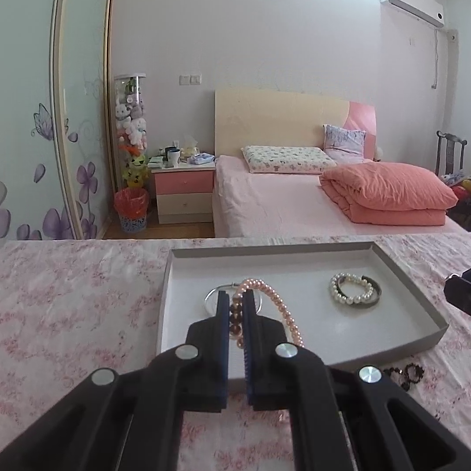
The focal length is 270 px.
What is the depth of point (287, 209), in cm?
134.2
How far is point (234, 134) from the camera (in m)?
2.089
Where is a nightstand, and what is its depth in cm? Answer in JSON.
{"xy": [183, 188], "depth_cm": 196.8}
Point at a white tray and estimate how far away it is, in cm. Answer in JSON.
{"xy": [350, 338], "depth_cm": 27.6}
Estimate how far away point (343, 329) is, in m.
0.288
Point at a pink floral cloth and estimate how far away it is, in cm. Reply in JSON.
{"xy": [51, 312], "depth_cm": 28.6}
